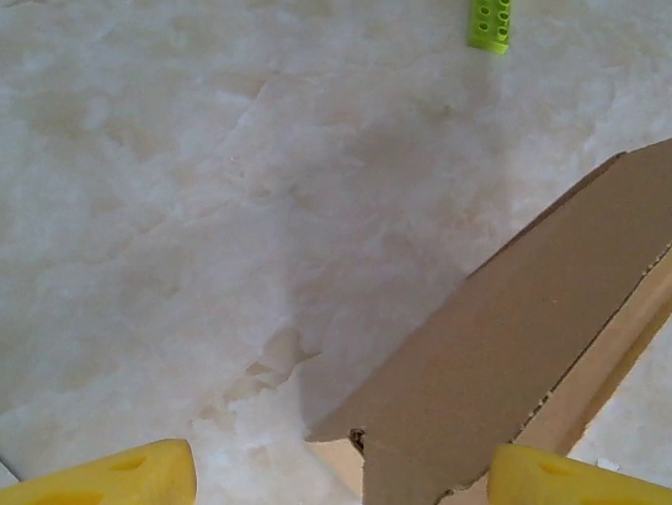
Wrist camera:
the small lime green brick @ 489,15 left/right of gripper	right
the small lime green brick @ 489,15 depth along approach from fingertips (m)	0.37
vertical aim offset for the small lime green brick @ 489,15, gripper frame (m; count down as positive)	-0.10
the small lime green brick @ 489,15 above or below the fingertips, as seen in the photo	above
